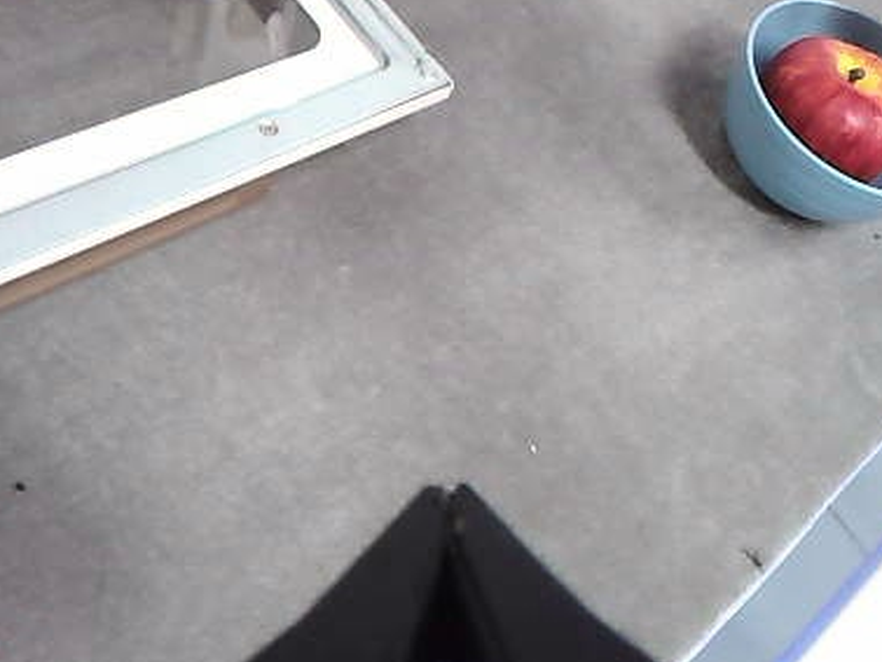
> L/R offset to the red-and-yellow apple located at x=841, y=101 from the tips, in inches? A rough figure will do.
7 inches to the right
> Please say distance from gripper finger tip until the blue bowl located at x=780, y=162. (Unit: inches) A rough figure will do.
About 16 inches
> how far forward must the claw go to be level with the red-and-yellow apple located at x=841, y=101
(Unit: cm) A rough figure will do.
About 39 centimetres
